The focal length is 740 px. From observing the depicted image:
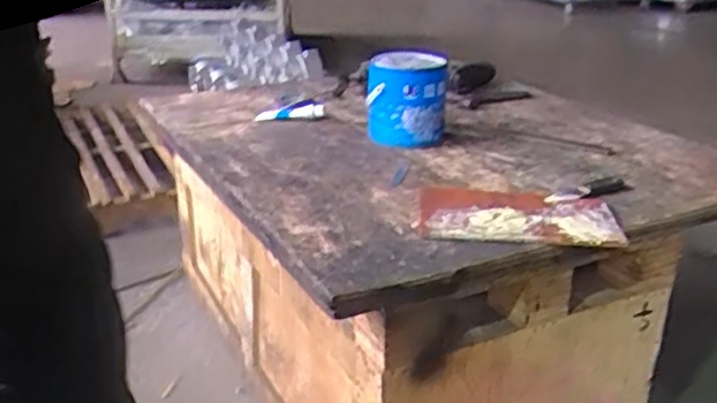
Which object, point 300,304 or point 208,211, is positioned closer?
point 300,304

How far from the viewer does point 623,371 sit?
51.60 inches

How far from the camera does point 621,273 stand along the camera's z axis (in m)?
1.25

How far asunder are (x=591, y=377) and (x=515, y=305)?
266 millimetres

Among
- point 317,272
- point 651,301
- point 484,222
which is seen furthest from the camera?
point 651,301

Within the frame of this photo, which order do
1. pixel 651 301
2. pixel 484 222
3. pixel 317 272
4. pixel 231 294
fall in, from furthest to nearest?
pixel 231 294 > pixel 651 301 > pixel 484 222 > pixel 317 272

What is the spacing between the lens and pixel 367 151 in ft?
4.85

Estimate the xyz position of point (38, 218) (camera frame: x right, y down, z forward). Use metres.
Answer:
(-0.173, 0.009, 0.400)

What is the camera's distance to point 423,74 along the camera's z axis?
1.48m

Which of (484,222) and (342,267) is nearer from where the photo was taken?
(342,267)

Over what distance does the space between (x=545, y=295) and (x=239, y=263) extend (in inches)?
26.82

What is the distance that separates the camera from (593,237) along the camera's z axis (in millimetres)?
1124

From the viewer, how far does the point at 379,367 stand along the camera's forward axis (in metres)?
1.03

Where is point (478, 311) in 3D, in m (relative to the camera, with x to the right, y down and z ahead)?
(0.197, 0.180, 1.203)

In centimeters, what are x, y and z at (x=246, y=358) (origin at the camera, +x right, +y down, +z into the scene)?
(-24.3, 34.1, 159.7)

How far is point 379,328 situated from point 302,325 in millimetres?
306

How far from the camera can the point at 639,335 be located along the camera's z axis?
4.266 ft

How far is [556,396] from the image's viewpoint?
4.222 ft

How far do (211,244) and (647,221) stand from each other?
969 mm

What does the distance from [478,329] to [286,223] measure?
0.36 m

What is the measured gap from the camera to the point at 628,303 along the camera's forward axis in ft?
4.17

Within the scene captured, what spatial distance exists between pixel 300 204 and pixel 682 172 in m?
0.81

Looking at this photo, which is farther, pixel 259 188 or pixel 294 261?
pixel 259 188
